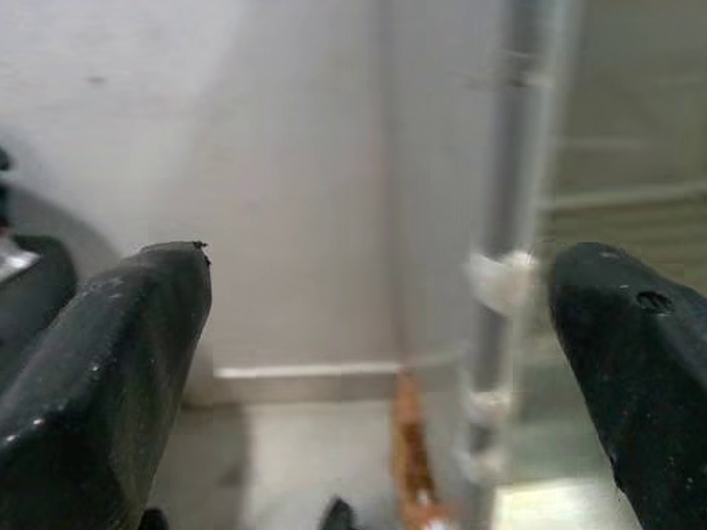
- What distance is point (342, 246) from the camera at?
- About 85.8 centimetres.
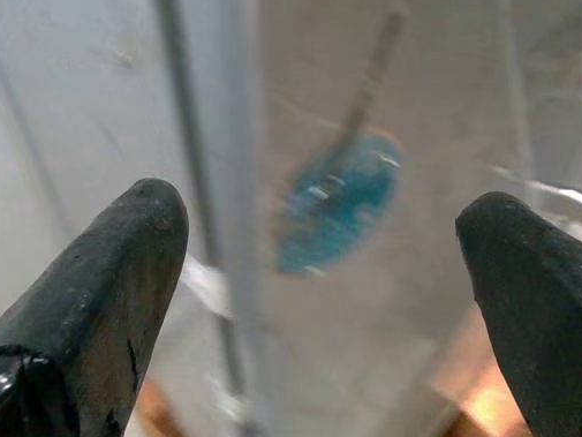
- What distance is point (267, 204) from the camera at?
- About 17.5 centimetres.
